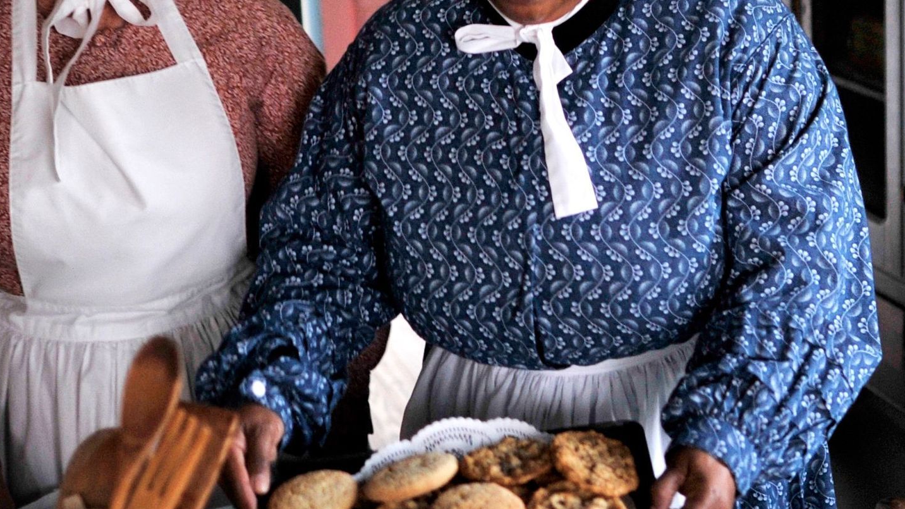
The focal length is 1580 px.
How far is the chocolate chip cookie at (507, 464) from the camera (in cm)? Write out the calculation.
Edge pixels: (459, 461), (554, 461)
True size ≈ 8.4 cm
Apparent size = 554 - 459 = 95 px
Distance = focal length * true size / apparent size = 1580 * 8.4 / 95 = 139.7 cm
